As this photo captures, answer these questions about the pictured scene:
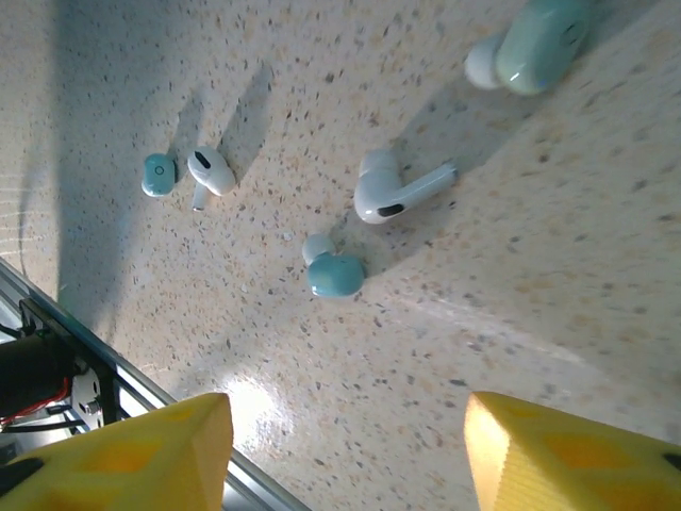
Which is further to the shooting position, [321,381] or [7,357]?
[7,357]

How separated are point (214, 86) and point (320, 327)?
116 mm

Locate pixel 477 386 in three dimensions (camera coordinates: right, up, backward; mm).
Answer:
(42, -39, -129)

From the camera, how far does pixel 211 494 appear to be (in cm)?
8.1

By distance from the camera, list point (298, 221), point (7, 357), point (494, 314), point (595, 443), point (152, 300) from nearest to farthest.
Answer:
point (595, 443) < point (494, 314) < point (298, 221) < point (152, 300) < point (7, 357)

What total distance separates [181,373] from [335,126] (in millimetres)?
184

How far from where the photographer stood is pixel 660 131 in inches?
3.55

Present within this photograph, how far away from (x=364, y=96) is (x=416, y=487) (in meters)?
0.139

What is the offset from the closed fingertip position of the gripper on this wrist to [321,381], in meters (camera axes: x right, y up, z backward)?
(-0.010, -0.016, -0.081)

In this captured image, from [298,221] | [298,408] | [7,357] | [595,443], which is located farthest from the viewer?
[7,357]

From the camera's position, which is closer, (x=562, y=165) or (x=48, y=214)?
(x=562, y=165)

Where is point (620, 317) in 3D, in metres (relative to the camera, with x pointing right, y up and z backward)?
(0.068, -0.014, -0.101)

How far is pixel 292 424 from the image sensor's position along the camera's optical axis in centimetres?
19.2

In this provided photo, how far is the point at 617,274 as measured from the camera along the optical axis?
0.328ft

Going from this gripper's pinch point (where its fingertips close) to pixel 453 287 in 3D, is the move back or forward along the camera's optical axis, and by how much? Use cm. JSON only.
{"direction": "forward", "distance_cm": 3.5}

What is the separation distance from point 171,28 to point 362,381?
184mm

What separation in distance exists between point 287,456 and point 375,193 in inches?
5.53

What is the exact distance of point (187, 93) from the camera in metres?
0.197

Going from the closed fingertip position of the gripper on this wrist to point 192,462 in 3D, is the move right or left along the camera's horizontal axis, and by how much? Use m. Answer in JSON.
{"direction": "left", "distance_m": 0.027}

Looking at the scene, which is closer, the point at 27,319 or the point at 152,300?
the point at 152,300

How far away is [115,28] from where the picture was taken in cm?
22.9

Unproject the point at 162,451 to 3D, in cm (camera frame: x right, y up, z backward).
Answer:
(-2.9, -3.1, -6.6)

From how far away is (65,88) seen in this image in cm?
28.7

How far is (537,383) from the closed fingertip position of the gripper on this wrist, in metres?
0.059

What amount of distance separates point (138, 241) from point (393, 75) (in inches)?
7.75

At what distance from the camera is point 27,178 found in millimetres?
378

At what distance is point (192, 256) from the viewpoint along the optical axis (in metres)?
0.220
